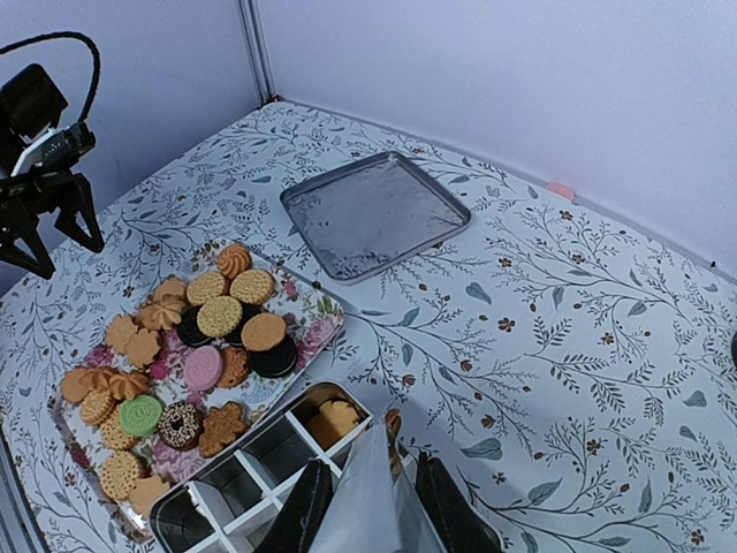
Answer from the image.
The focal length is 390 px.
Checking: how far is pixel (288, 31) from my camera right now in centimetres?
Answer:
63.5 cm.
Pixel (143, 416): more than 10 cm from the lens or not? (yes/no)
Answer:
Yes.
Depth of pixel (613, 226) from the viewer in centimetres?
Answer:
43.4 cm.
